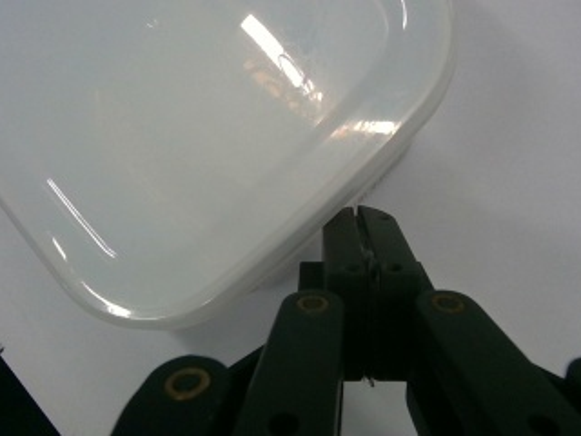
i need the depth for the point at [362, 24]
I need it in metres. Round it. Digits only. 0.15
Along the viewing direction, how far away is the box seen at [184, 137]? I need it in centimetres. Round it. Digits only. 16
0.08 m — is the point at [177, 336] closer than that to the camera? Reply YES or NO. NO.
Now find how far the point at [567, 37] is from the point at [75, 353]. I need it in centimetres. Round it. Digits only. 23
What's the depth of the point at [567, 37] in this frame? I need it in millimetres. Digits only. 138
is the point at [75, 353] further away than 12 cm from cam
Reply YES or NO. YES.
